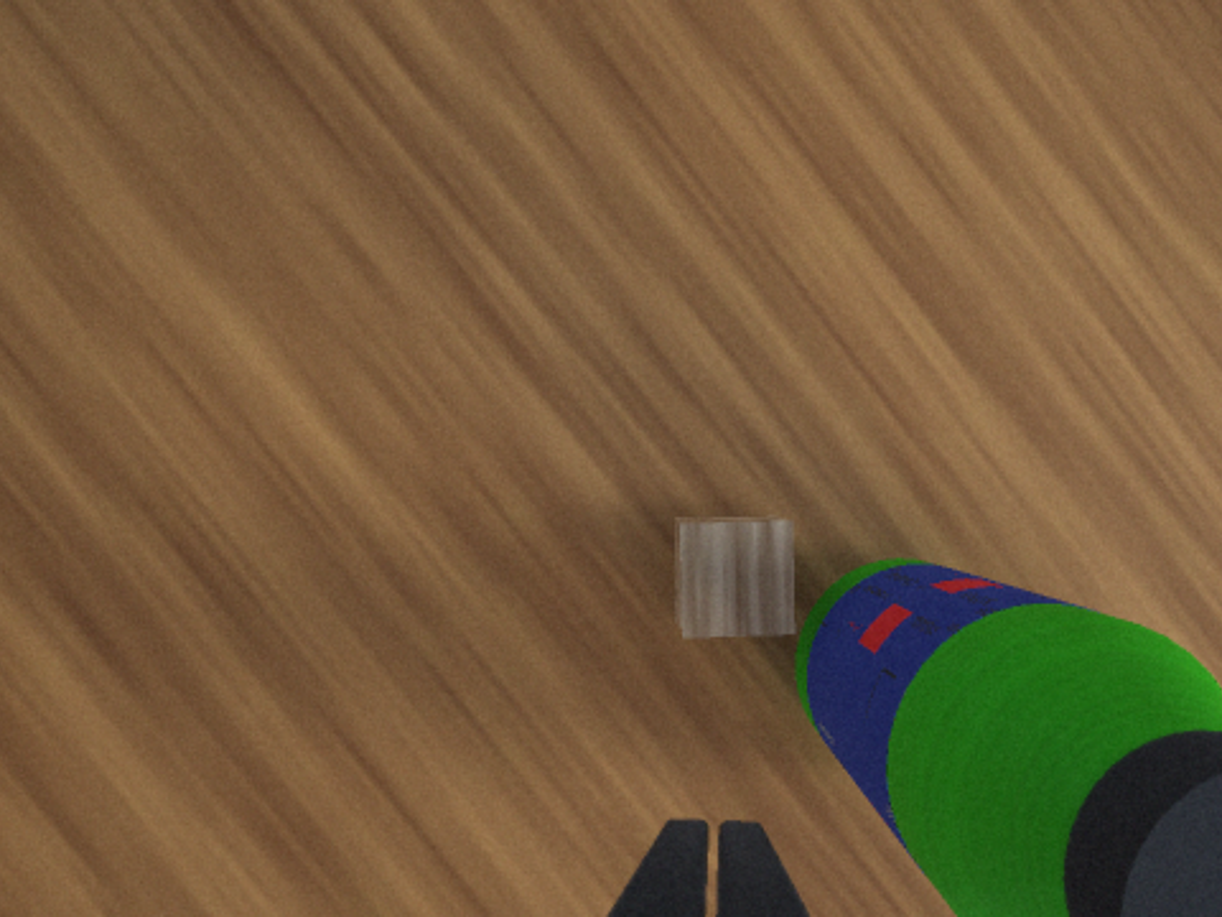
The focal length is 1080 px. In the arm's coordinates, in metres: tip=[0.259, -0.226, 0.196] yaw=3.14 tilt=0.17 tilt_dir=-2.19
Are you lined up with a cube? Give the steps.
Cube: at (734, 576)
Where the gripper would land: (663, 648)
Error right in the image ~ 0.012 m
Error up in the image ~ 0.018 m
Image right, in the arm's axes = (cos(yaw), sin(yaw)) = (cos(3.14), sin(3.14)) = (-1.000, 0.002)
Image up, in the arm's axes = (-sin(yaw), cos(yaw)) = (-0.002, -1.000)
Move = error right * image right + error up * image up = 0.012 * (-1.000, 0.002) + 0.018 * (-0.002, -1.000) = (-0.012, -0.018) m
New position = tip + move = (0.259, -0.226) + (-0.012, -0.018) = (0.247, -0.244) m
Length of the move = sqrt((-0.012)**2 + (-0.018)**2) = 0.022 m
Lined up (within 0.02 m)? 0.022 >= 0.02, so no
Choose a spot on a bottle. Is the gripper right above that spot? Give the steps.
Bottle: at (1075, 762)
Where the gripper would land: (663, 648)
Error right in the image ~ 0.041 m
Error up in the image ~ 0.007 m, after correcting for the viewing angle (in raw pixels, the point is below the landing spot)
Image right, in the arm's axes = (cos(yaw), sin(yaw)) = (cos(3.14), sin(3.14)) = (-1.000, 0.002)
Image up, in the arm's axes = (-sin(yaw), cos(yaw)) = (-0.002, -1.000)
Move = error right * image right + error up * image up = 0.041 * (-1.000, 0.002) + 0.007 * (-0.002, -1.000) = (-0.041, -0.007) m
New position = tip + move = (0.259, -0.226) + (-0.041, -0.007) = (0.218, -0.233) m
Length of the move = sqrt((-0.041)**2 + (-0.007)**2) = 0.042 m
Lined up (within 0.02 m)? 0.042 >= 0.02, so no
